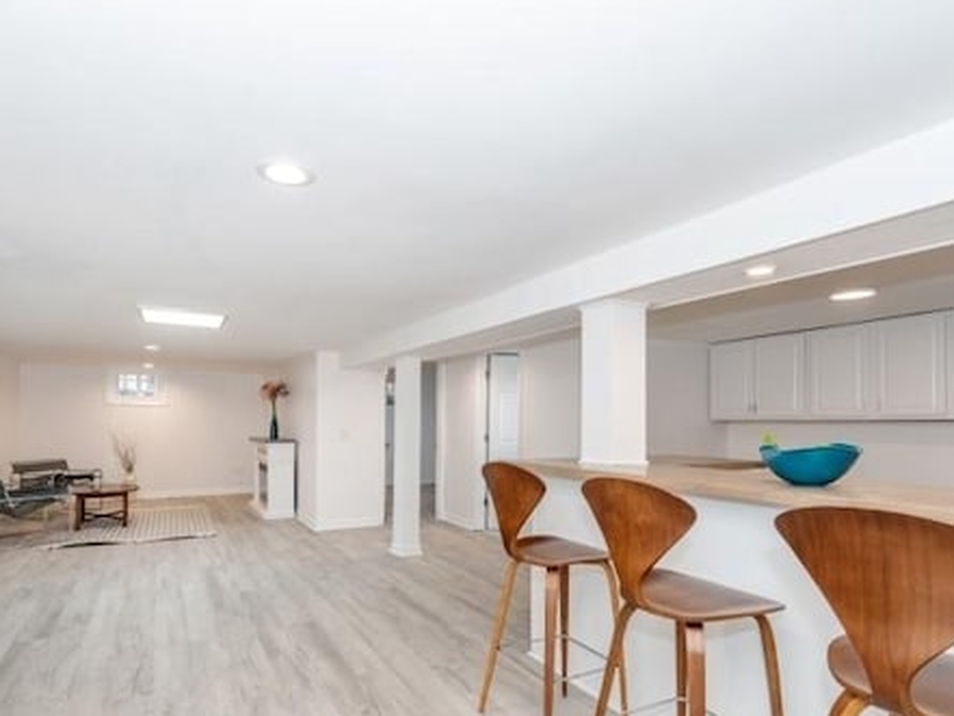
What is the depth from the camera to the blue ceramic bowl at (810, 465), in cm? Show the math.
Edges: (761, 458), (860, 456)
Actual size across the line of sight ≈ 32.3 cm
Size in pixels = √((860 - 761)² + (458 - 456)²) = 99 px
Focal length ≈ 570 px
Distance from the camera = focal length × actual size / size in pixels = 570 × 32.3 / 99 = 186.0 cm
